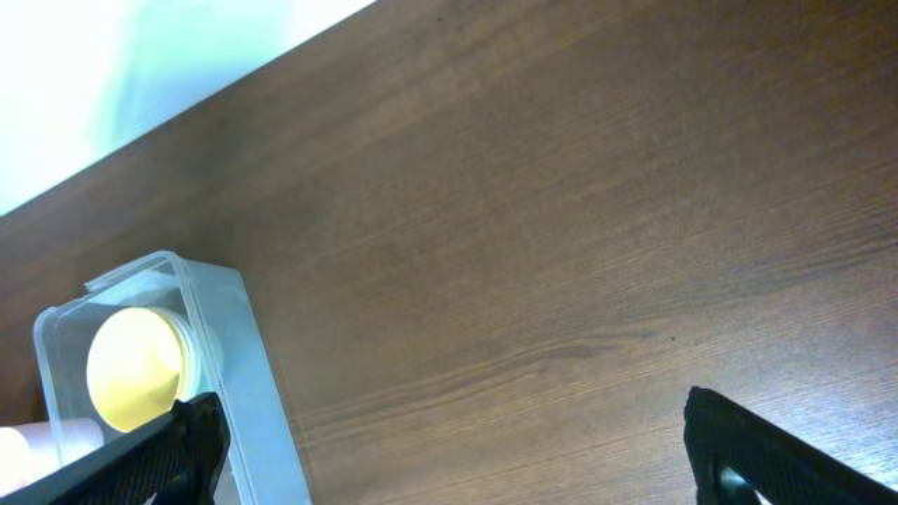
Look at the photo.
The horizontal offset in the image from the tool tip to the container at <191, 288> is 23.0 centimetres left.
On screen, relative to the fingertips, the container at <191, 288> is higher.
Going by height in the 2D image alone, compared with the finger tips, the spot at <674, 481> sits lower.
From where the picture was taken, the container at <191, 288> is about 40.8 centimetres away.
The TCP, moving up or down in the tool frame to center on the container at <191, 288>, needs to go 12.9 centimetres down.
